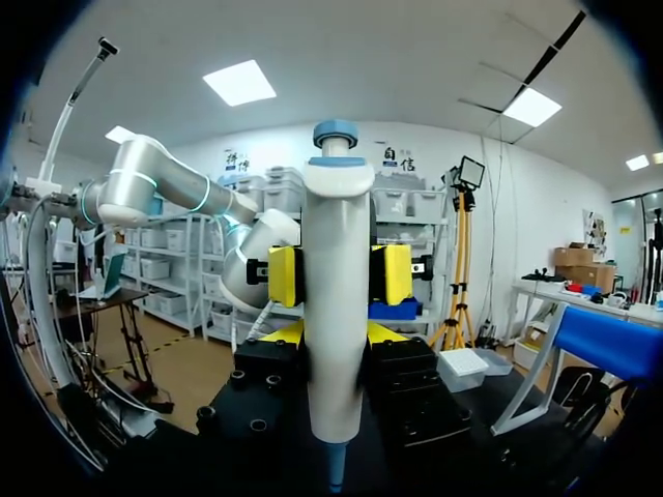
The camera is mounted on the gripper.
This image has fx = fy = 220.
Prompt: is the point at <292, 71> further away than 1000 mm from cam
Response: Yes.

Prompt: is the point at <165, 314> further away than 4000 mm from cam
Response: No.

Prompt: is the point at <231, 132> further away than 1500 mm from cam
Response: Yes.

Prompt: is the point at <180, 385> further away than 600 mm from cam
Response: Yes.

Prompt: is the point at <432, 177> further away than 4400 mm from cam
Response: No.

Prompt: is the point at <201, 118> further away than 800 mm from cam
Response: Yes.

